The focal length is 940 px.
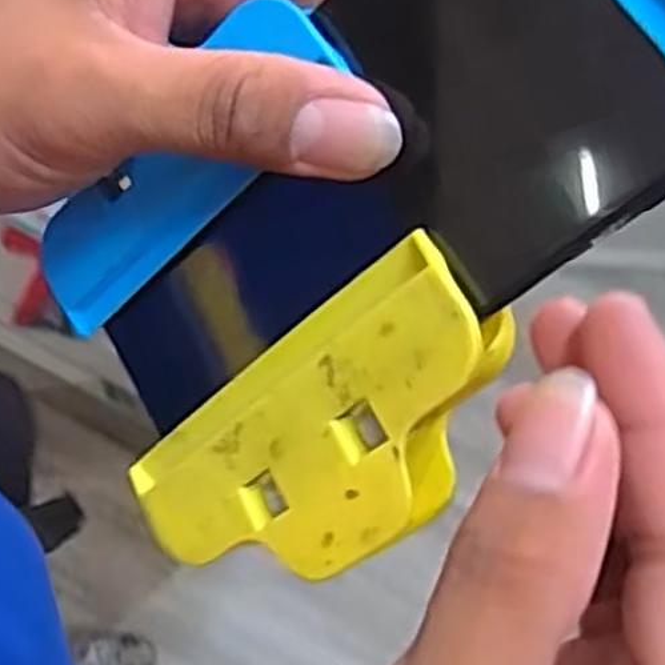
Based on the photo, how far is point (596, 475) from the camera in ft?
0.555

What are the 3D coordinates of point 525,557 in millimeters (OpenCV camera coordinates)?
(30, 36, 161)

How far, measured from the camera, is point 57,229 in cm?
23.7

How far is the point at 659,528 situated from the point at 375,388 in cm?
5.6

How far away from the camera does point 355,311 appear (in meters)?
0.196

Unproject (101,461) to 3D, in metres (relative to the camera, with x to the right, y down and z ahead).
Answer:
(-0.328, 0.179, 1.309)

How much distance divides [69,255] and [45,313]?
873 millimetres

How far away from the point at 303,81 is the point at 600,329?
0.074 meters

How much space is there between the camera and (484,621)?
0.161 m

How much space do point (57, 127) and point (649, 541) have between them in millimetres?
135

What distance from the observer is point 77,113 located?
0.182m

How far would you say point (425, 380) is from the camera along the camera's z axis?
0.614 feet

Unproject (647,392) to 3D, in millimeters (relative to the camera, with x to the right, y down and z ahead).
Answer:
(55, 10, 178)

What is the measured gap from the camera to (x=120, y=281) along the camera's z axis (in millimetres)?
230

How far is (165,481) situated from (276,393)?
0.134 feet

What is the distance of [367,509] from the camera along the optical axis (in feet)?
0.646

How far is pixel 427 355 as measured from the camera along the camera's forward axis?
186mm
